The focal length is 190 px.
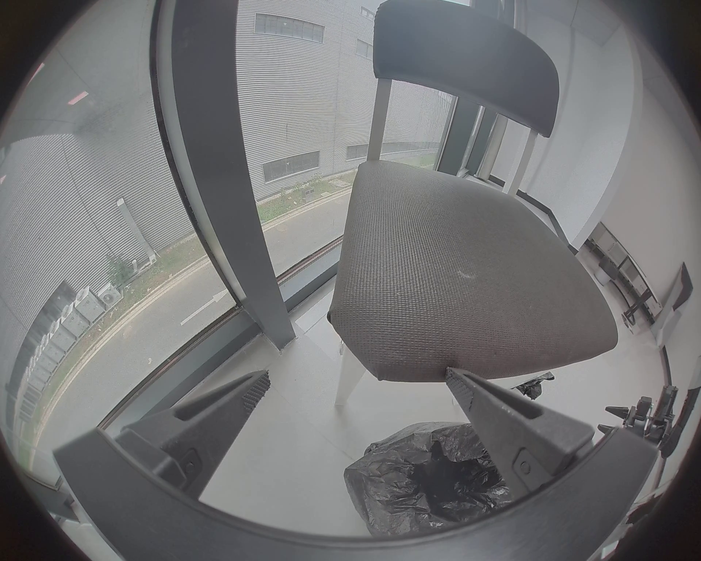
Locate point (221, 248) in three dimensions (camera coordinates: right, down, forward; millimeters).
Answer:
(-175, -44, 224)

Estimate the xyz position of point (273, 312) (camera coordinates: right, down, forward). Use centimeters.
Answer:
(-16.7, 6.7, 38.8)

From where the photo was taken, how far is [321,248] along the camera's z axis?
0.688 meters

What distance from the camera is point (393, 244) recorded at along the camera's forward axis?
0.462 ft

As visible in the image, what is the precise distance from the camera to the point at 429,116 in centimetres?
78.7

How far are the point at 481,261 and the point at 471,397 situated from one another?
111mm

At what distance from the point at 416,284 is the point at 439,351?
43mm

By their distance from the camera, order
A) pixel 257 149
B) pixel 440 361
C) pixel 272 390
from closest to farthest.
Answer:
pixel 440 361 → pixel 257 149 → pixel 272 390

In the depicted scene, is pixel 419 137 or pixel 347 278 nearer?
pixel 347 278

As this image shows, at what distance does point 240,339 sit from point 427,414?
542 millimetres

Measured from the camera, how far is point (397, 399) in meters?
0.444

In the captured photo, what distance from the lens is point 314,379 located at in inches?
18.10

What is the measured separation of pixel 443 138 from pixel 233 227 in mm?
1506

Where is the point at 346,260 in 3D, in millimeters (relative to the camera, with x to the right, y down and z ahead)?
(-3, -14, 131)

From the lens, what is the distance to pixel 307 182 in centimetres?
47.3

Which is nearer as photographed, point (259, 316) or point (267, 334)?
point (259, 316)

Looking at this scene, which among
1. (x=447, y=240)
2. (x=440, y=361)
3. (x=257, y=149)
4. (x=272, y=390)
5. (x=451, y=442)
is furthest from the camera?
(x=272, y=390)

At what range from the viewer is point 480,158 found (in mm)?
1941

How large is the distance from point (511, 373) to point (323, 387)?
0.449m

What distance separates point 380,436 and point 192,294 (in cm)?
57.0

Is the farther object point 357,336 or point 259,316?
point 259,316

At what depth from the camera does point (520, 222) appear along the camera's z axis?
0.202 metres

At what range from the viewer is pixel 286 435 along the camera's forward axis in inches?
14.13
